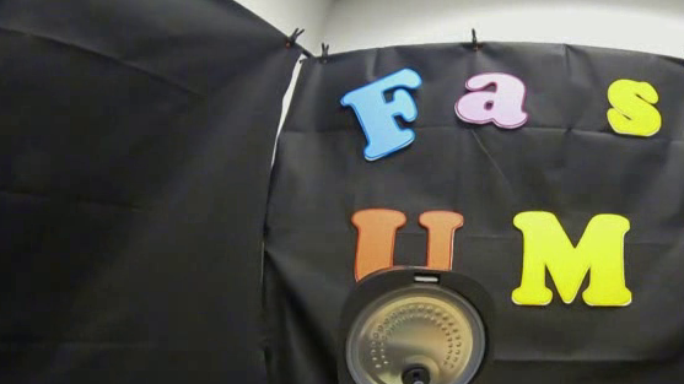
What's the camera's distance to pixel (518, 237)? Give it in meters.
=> 1.005
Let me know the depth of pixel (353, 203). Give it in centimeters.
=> 119.4
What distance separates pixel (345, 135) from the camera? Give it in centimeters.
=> 128.9
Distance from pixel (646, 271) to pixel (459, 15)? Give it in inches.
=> 64.9
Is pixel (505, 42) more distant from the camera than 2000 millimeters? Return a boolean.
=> False
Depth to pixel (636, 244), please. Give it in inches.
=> 33.8
